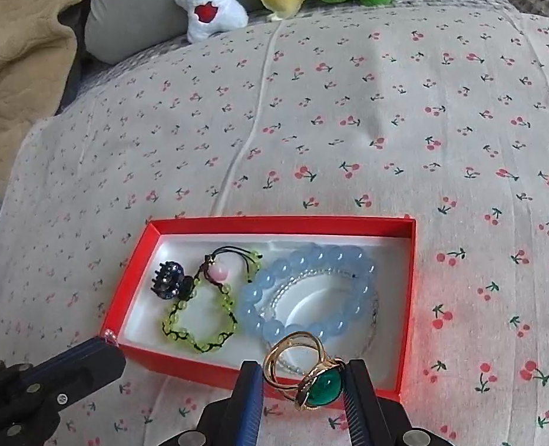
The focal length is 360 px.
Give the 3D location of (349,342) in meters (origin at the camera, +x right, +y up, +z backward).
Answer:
(0.036, -0.058, -0.169)

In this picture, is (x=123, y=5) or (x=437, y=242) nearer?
(x=437, y=242)

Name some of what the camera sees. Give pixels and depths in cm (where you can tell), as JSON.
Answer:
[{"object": "dark charm", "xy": [170, 280], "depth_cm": 21.3}, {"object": "green bead bracelet", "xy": [200, 318]}, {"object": "blue bead bracelet", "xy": [308, 294]}, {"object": "red box", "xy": [270, 225], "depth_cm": 21.6}, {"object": "green stone", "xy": [312, 374]}]

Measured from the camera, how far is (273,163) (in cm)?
30.7

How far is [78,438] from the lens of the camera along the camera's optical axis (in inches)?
8.46

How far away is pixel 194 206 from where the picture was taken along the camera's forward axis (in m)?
0.32

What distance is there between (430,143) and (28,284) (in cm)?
45.3

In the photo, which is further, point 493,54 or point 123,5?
point 123,5

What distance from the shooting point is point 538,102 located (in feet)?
0.86

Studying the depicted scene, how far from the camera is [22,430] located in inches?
3.45

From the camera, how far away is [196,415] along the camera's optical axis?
0.666 feet

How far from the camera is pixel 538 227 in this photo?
0.20 metres

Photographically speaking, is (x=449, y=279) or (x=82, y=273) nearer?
(x=449, y=279)

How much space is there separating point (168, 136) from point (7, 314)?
0.971ft

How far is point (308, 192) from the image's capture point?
0.28 metres

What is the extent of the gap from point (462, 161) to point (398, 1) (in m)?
0.38

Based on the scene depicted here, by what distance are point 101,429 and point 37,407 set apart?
14.4 centimetres

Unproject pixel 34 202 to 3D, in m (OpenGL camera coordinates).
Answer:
(-0.413, 0.052, -0.529)
